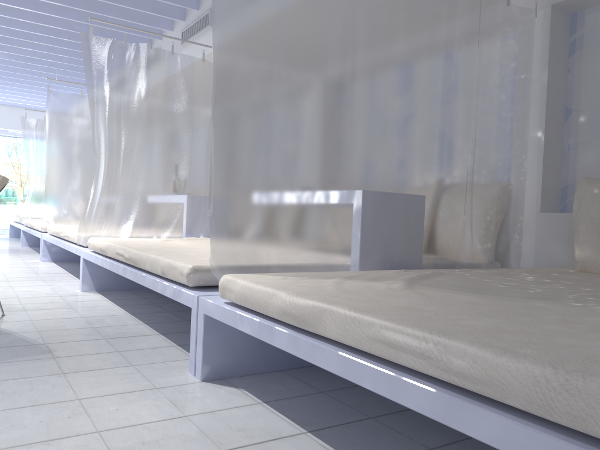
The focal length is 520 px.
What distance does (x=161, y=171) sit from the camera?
4.08m

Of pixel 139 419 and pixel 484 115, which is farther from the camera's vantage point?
pixel 484 115

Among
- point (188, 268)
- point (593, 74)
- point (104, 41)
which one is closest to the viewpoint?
point (188, 268)

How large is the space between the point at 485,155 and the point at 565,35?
95cm

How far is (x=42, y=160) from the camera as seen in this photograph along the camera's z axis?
7597 millimetres

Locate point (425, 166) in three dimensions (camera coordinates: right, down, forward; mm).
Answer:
(622, -291, 2570)

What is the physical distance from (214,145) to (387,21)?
40.3 inches

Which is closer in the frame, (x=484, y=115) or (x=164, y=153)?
(x=484, y=115)

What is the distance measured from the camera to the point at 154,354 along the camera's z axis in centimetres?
220

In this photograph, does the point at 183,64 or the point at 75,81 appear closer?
the point at 183,64

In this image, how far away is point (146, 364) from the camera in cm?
205

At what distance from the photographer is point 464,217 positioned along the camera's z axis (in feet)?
8.93

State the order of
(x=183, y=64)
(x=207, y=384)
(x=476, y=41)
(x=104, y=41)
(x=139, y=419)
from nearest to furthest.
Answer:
(x=139, y=419), (x=207, y=384), (x=476, y=41), (x=104, y=41), (x=183, y=64)

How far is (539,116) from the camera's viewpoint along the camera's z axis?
118 inches

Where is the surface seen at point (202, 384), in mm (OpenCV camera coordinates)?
(-347, 566, 1847)

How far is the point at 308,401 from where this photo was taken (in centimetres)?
172

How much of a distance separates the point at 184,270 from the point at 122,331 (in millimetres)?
730

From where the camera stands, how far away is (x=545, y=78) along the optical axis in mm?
2970

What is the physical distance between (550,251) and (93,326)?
8.20 ft

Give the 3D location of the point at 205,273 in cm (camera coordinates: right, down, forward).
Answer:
(-38, 19, 206)

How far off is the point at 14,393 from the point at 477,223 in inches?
88.7

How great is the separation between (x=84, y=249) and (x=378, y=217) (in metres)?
2.37

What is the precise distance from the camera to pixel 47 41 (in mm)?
5964
